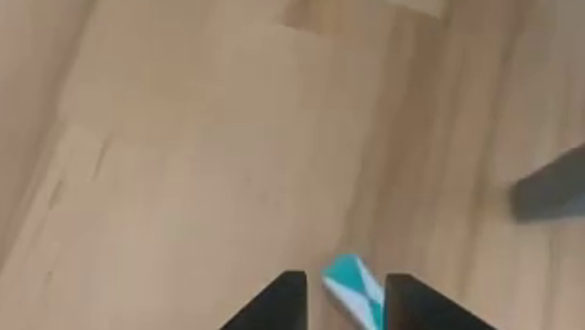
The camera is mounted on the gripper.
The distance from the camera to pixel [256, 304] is 8.9 cm.
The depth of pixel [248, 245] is 22.1 cm.
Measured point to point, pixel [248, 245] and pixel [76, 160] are 6.8 cm apart.
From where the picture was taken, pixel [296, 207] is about 22.8 cm away.
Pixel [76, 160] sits 21.9 cm from the camera.
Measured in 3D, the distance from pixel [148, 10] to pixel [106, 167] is 6.5 cm.
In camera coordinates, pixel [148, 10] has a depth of 24.0 cm.
